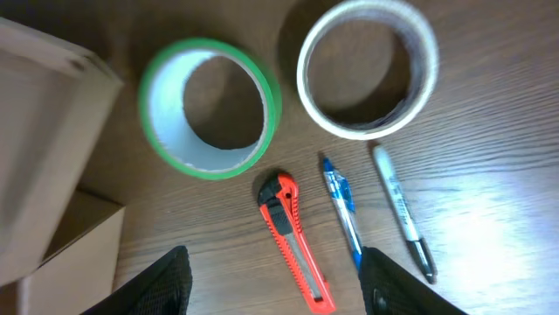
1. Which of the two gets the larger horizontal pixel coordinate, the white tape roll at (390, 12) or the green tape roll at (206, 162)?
the white tape roll
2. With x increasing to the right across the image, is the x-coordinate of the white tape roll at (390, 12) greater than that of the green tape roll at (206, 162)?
yes
